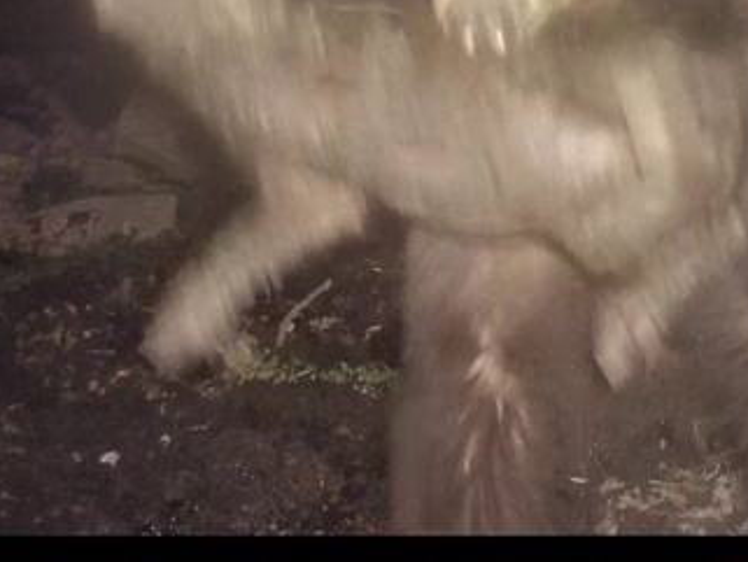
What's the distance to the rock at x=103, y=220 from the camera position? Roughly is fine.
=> around 342 cm
